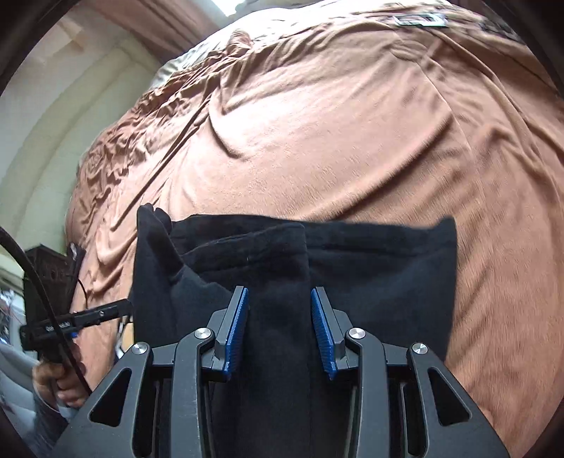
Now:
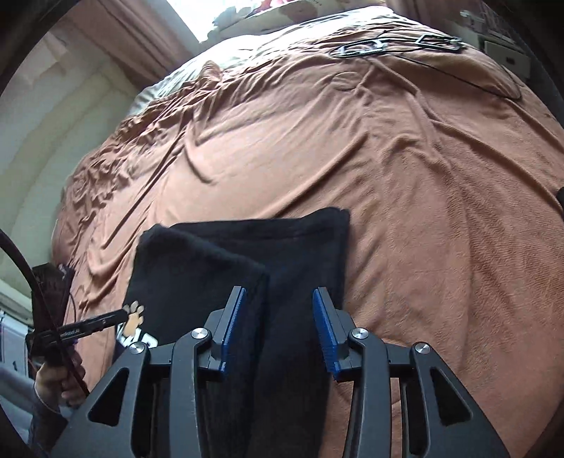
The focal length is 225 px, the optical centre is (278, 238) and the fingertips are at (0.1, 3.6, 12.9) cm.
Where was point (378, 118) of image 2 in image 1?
[459, 97]
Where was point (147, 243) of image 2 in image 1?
[147, 234]
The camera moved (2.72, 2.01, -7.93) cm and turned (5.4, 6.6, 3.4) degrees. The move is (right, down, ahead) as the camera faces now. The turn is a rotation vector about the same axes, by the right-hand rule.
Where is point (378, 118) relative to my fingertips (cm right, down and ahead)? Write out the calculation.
In image 1: (459, 97)
Lens distortion: too large to triangulate
Estimated depth ≈ 25.0 cm
Right of the camera ≈ 13.4 cm
Down from the camera ≈ -16.3 cm
Offset = (right, down, depth) − fingertips = (13.4, -16.3, 25.0) − (0.1, 3.6, 12.9) = (13.3, -19.9, 12.1) cm
Between the fingers? no
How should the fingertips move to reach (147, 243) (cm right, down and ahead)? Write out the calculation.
In image 1: (147, 234)
Lens distortion: too large to triangulate
Estimated depth ≈ 24.4 cm
Right of the camera ≈ -16.2 cm
Down from the camera ≈ 0.5 cm
Offset = (right, down, depth) − fingertips = (-16.2, 0.5, 24.4) − (0.1, 3.6, 12.9) = (-16.3, -3.1, 11.5) cm
Between the fingers? no
